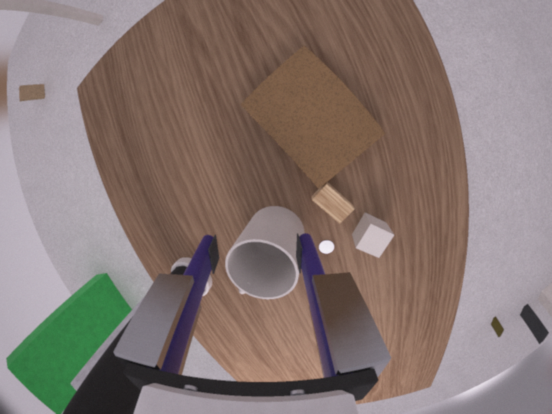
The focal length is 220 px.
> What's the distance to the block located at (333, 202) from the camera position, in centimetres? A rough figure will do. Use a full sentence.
Along the camera's viewing axis, the block located at (333, 202) is 30cm out.
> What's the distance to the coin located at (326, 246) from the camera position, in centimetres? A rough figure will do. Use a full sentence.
Along the camera's viewing axis, the coin located at (326, 246) is 34cm out.
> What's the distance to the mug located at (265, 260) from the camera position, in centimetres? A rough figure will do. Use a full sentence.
Along the camera's viewing axis, the mug located at (265, 260) is 34cm out.
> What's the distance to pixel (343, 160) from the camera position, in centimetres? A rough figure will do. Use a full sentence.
Along the camera's viewing axis, pixel (343, 160) is 27cm out.
